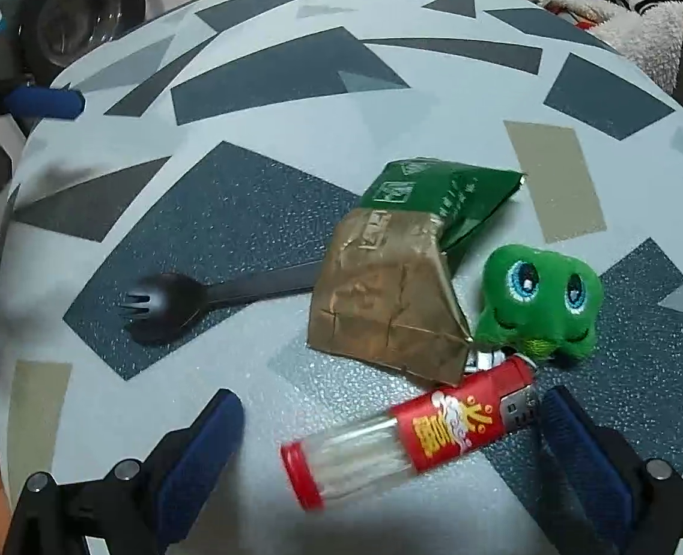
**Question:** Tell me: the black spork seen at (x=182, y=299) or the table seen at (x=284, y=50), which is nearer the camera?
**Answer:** The black spork

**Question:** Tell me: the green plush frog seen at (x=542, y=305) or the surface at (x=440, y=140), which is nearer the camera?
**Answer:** The green plush frog seen at (x=542, y=305)

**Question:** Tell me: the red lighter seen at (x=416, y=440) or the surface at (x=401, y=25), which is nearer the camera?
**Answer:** The red lighter seen at (x=416, y=440)

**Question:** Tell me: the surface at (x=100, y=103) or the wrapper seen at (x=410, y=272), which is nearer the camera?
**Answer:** The wrapper seen at (x=410, y=272)

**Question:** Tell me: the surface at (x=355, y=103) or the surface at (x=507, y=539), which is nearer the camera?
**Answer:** The surface at (x=507, y=539)

